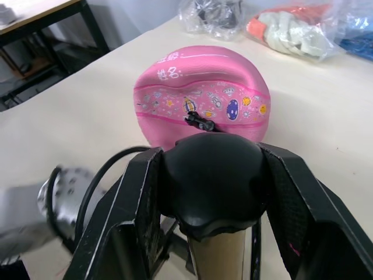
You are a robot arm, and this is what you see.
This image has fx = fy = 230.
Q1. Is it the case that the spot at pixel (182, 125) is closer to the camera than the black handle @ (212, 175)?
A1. Nope

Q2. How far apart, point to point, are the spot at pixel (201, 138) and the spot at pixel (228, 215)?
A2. 32 mm

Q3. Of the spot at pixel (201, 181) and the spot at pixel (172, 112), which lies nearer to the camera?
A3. The spot at pixel (201, 181)

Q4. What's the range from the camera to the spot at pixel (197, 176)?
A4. 76 mm

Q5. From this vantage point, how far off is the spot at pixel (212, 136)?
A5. 92 mm

